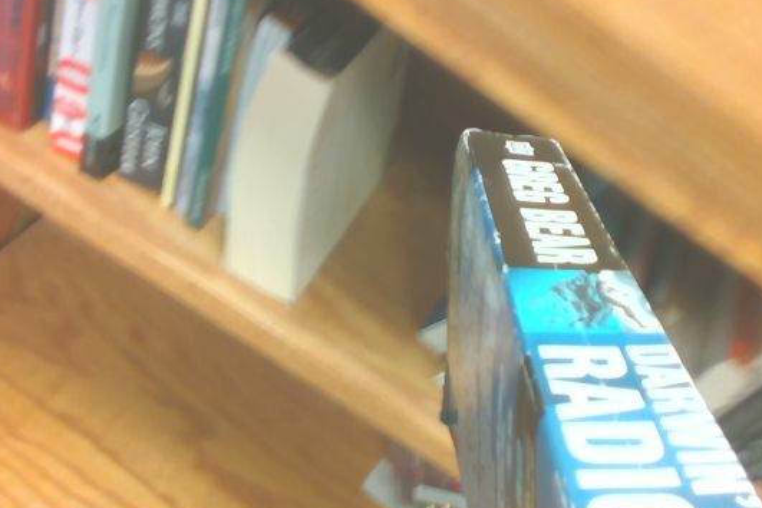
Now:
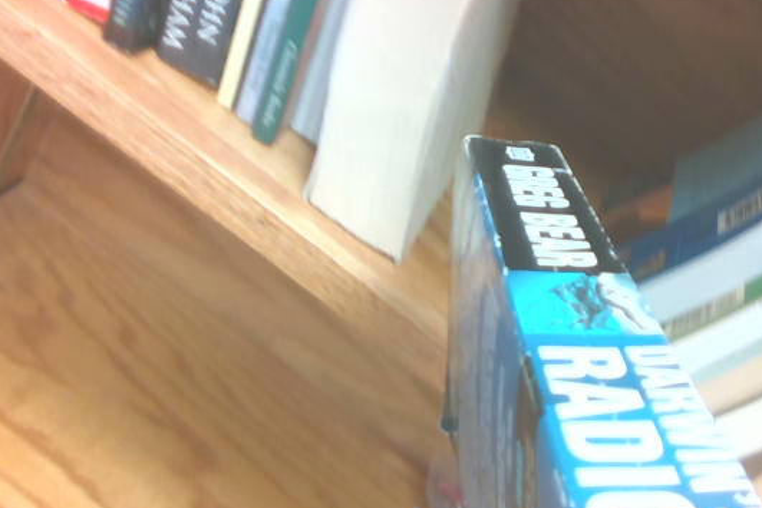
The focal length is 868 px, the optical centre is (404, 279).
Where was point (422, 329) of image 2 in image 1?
[304, 352]
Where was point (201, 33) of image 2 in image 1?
[144, 164]
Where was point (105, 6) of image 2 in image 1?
[78, 151]
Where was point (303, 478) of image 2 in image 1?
[285, 438]
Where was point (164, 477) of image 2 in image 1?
[171, 444]
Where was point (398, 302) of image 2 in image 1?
[287, 334]
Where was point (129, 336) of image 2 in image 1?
[139, 333]
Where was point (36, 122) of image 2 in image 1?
hidden
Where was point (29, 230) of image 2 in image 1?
[53, 253]
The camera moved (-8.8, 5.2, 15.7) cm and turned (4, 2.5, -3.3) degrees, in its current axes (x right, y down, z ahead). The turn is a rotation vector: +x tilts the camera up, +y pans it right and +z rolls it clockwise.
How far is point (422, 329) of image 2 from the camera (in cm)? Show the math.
Match in image 1: (304, 352)
Lens distortion: small
With the camera's turn undone = (304, 352) rotated by (-4, -2.5, 3.3) degrees = (259, 407)
Shift in x = 259 - 422 = -163 px
Pixels from centre = 259 - 404 = -145 px
Depth = (focal length * move right - pixels from centre * move ahead) / shift = (868 * (-8.8) - (-145) * 15.7) / (-163) = (-7638.4 - (-2276.5)) / (-163) = -5361.9 / (-163) = 32.9 cm
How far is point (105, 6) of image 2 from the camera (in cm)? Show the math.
Match in image 1: (78, 151)
Lens distortion: small
With the camera's turn undone = (78, 151) rotated by (-4, -2.5, 3.3) degrees = (43, 191)
Shift in y = 191 - 6 = 185 px
Pixels from centre = 191 - 279 = -88 px
Depth = (focal length * move down - pixels from centre * move ahead) / shift = (868 * 5.2 - (-88) * 15.7) / 185 = (4513.6 - (-1381.6)) / 185 = 5895.2 / 185 = 31.9 cm
